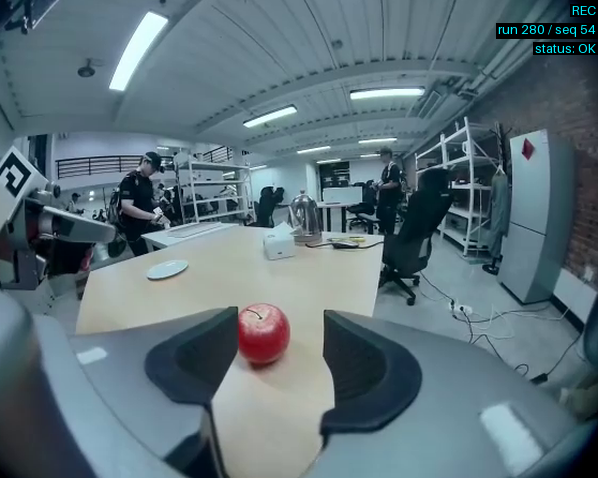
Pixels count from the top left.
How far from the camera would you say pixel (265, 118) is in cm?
260.8
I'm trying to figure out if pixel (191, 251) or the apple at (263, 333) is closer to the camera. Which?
apple at (263, 333)
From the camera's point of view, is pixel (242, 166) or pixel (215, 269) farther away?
pixel (242, 166)
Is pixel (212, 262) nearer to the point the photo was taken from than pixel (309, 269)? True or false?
False.
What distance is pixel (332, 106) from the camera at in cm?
297.1
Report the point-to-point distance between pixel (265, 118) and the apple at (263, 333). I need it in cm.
348.0
